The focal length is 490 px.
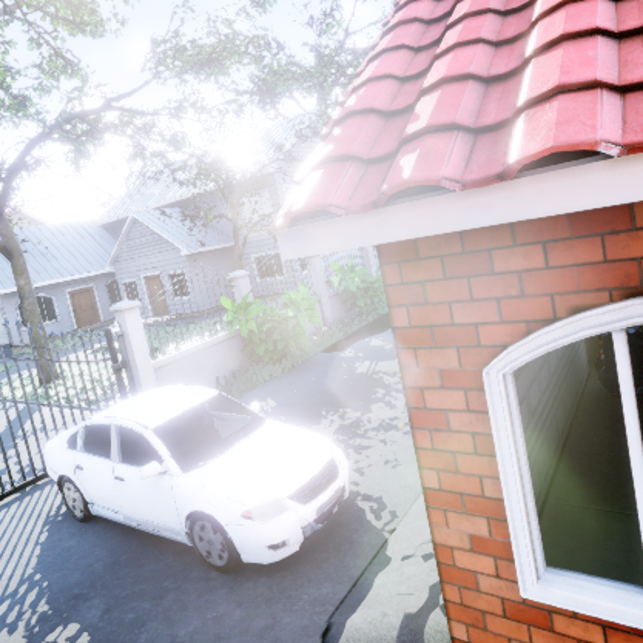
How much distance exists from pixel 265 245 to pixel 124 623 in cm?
2035

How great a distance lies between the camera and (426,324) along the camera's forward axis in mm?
2796

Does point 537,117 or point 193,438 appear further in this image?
point 193,438

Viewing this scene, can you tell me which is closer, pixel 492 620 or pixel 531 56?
pixel 531 56

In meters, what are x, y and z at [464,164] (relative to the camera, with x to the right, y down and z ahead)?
(0.59, -0.66, 2.01)

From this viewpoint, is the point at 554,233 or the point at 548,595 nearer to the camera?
the point at 554,233

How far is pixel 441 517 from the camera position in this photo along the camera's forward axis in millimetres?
3094

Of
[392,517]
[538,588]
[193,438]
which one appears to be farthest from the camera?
[193,438]

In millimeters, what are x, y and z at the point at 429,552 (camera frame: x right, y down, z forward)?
(968, 2057, 4682)

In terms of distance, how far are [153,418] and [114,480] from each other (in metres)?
0.85

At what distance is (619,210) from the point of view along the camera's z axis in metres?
2.14

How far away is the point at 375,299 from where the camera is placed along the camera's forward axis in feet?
50.9

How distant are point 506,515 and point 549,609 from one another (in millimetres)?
541

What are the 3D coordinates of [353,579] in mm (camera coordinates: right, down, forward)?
(296, 2370, 4844)

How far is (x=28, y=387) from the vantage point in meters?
16.2

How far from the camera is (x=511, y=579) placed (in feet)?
9.66

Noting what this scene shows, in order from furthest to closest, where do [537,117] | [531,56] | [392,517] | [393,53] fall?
[392,517] → [393,53] → [531,56] → [537,117]

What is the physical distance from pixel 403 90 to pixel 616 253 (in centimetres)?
147

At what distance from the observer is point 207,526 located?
205 inches

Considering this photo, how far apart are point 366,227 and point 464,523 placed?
188cm

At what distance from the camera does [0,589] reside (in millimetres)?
5762

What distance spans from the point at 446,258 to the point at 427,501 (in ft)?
4.95

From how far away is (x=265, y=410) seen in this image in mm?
9754
